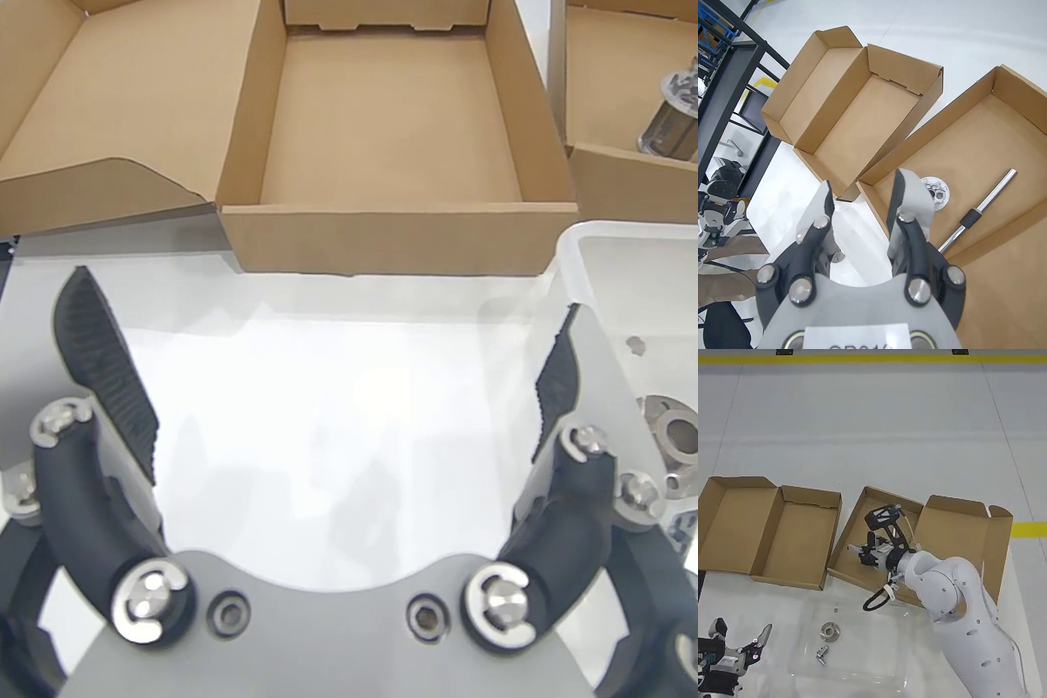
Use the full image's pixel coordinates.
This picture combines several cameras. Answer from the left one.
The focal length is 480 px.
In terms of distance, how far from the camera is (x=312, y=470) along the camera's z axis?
277 mm

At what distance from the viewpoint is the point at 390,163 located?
368mm

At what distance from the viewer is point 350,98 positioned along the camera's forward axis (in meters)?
0.400

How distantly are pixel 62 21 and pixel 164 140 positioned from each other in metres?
0.235

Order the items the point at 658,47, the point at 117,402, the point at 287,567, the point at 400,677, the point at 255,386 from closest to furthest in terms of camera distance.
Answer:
1. the point at 400,677
2. the point at 117,402
3. the point at 287,567
4. the point at 255,386
5. the point at 658,47

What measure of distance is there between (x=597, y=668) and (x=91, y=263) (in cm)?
37.7

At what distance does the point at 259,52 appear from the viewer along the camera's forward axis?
35.3cm

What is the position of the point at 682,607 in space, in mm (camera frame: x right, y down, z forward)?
(52, 40, 81)

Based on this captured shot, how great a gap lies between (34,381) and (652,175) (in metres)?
0.353

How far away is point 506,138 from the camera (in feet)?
1.250

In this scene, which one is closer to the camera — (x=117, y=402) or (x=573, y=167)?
(x=117, y=402)

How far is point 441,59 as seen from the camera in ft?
1.395

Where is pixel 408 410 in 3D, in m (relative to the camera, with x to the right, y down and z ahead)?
(0.034, 0.036, 0.292)

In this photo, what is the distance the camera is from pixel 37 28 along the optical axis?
0.363 metres

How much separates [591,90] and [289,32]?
11.44 inches

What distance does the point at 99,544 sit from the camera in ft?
0.231

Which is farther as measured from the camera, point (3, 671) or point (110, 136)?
point (110, 136)
